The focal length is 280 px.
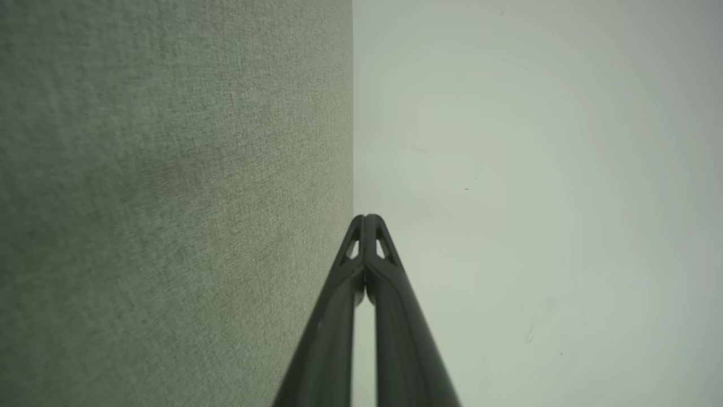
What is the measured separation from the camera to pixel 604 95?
363 millimetres

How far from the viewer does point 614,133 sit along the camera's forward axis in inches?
14.68
